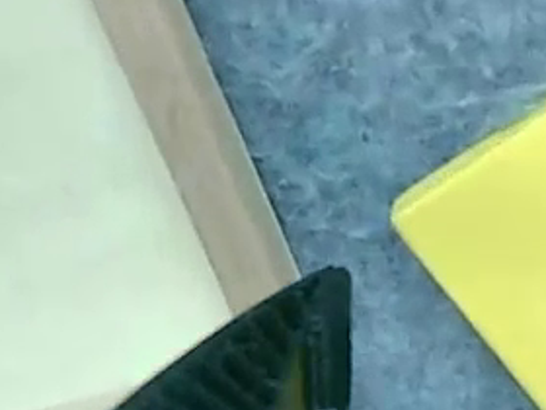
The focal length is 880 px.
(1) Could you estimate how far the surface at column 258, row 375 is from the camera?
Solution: It's 4.0 in away.
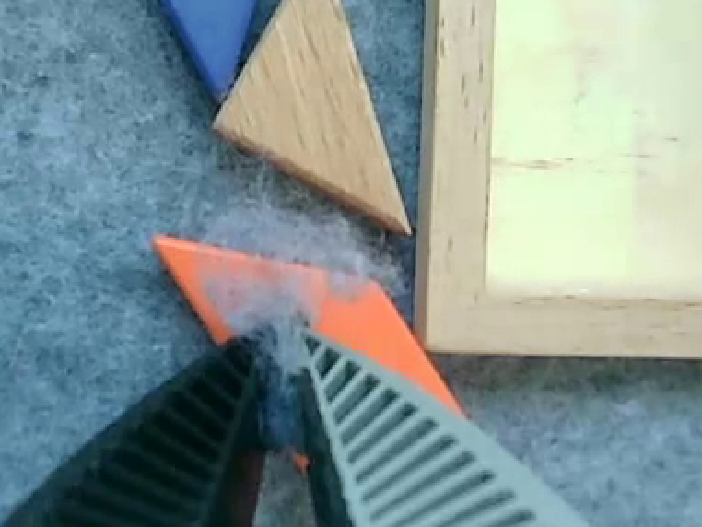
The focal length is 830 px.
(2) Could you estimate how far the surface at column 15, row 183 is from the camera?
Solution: It's 5.0 in away.
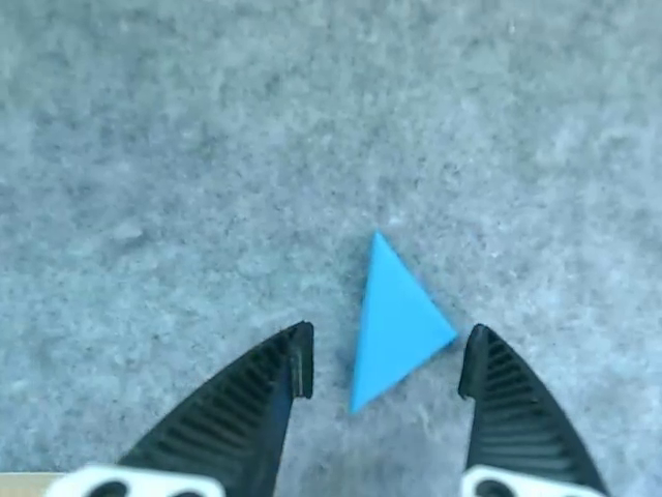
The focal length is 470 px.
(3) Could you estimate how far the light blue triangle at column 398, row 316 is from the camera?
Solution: It's 4.6 in away.
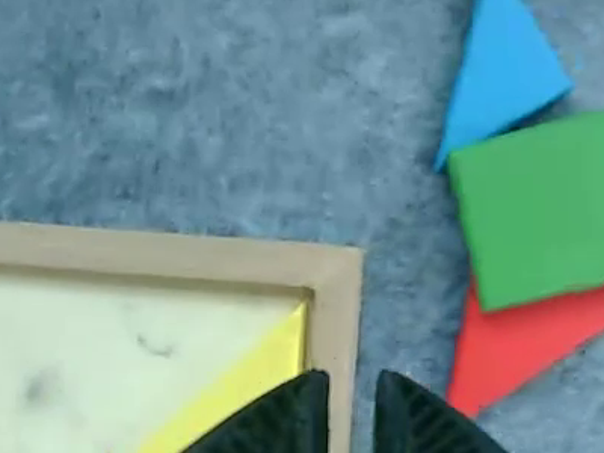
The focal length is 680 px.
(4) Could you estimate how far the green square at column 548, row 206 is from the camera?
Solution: It's 5.3 in away.
